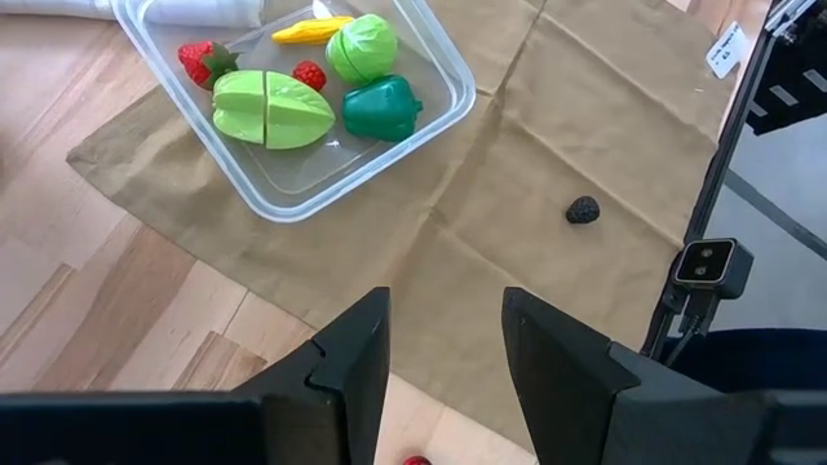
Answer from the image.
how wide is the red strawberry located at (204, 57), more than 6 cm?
no

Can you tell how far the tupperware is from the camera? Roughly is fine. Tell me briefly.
Somewhere near 31 cm.

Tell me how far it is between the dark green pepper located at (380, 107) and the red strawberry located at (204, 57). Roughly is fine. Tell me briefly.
Roughly 12 cm in a straight line.

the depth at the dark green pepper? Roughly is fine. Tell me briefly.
Around 30 cm.

